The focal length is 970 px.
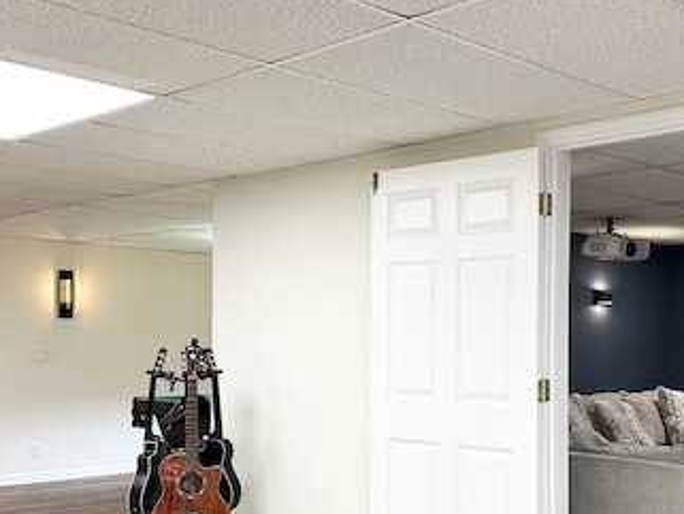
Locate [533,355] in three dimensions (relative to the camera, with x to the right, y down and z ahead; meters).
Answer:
(0.77, 0.39, 3.81)

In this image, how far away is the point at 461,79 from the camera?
333cm

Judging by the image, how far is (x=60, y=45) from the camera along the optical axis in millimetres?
3053

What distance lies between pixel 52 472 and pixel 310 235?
528 centimetres

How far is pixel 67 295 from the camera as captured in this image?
363 inches

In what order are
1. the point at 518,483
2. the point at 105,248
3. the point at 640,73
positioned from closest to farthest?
the point at 640,73, the point at 518,483, the point at 105,248

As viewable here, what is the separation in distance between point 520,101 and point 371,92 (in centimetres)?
56

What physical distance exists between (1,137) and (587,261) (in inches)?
210

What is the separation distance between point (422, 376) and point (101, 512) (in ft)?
13.4

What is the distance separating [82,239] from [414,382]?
18.3 ft

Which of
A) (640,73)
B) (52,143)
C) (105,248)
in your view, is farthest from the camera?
(105,248)

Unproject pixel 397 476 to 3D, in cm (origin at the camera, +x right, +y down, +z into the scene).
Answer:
(25, 98, 428)

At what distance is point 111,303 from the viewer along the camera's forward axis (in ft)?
31.4

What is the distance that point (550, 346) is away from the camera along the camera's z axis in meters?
3.85

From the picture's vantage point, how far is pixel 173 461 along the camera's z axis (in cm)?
464

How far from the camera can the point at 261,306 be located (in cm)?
522

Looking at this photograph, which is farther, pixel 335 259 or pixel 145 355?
pixel 145 355

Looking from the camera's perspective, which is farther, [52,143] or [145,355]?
[145,355]

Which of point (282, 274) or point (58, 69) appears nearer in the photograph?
point (58, 69)

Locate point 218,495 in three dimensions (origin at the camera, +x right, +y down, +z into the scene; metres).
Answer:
(-0.60, 1.16, 4.69)

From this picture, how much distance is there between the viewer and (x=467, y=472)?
13.1ft

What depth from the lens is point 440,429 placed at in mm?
4120

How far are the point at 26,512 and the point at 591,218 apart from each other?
4784 mm
